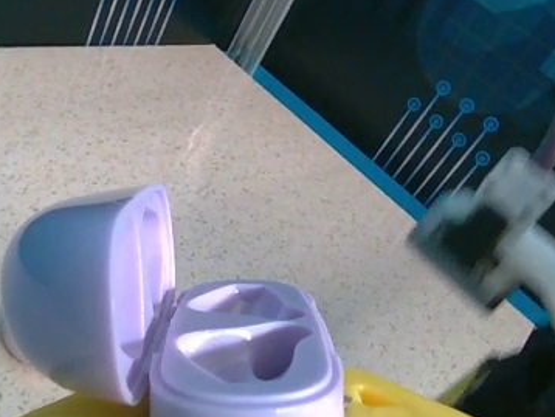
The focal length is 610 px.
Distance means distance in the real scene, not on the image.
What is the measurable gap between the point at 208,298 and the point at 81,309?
24mm

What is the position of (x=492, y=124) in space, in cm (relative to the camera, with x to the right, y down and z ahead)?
(25.7, -10.1, 73.6)

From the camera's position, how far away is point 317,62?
33.66 inches

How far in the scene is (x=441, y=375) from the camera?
54.1 centimetres

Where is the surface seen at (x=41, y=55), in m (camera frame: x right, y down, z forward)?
(-0.251, -0.163, 0.619)

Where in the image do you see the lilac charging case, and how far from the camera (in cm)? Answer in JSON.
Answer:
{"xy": [248, 410], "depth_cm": 5.4}

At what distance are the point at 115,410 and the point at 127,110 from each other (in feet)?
1.89

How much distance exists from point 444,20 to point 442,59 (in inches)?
1.83

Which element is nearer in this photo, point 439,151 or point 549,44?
point 549,44

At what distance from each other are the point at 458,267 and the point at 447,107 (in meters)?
0.58

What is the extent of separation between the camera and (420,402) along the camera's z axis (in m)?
0.08

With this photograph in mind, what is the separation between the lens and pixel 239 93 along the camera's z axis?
77.8 centimetres

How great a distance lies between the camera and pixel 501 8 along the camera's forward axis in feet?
2.30

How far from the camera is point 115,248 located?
0.203ft

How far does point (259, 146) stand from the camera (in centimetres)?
69.4

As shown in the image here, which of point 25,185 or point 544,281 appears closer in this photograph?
point 544,281

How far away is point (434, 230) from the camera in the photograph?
219 mm

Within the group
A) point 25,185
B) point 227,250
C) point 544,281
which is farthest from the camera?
point 227,250
